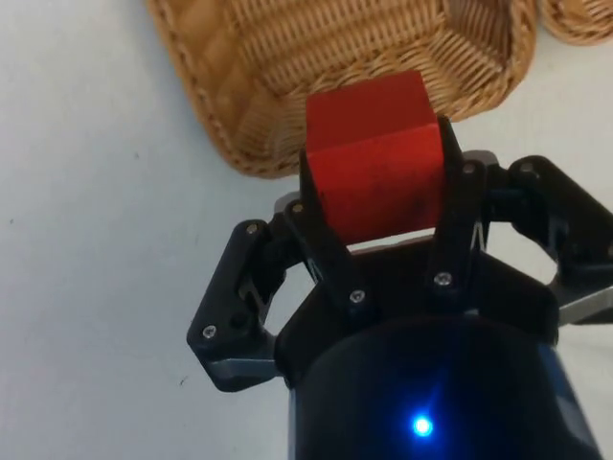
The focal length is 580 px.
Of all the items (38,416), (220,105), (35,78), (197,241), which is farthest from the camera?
(38,416)

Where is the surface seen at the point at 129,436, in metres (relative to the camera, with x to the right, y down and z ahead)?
(-0.188, 0.207, 0.619)

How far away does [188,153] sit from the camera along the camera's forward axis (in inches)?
16.69

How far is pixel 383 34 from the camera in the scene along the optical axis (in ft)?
1.244

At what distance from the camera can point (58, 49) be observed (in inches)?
14.68

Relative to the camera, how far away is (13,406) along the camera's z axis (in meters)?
0.574

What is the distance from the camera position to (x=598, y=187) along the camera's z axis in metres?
0.474

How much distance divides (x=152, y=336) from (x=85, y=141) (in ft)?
0.655

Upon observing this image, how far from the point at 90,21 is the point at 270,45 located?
0.366 feet

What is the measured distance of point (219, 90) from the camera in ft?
1.148

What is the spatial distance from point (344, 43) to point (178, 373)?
350 mm

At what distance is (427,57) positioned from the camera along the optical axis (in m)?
0.383

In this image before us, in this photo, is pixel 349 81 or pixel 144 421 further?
pixel 144 421

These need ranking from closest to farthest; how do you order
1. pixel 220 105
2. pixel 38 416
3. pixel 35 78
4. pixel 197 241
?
pixel 220 105
pixel 35 78
pixel 197 241
pixel 38 416

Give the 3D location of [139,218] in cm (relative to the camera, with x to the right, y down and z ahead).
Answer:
(-13.2, -1.7, 45.4)

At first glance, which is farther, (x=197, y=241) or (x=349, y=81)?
(x=197, y=241)

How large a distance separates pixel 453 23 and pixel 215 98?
0.522ft

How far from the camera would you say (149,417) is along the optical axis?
60.3 cm

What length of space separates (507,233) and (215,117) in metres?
0.281

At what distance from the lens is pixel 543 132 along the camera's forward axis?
1.434ft

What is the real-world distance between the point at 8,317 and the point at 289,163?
11.98 inches

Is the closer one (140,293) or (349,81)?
(349,81)

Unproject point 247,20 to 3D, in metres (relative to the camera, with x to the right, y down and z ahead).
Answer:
(-0.038, -0.138, 0.367)
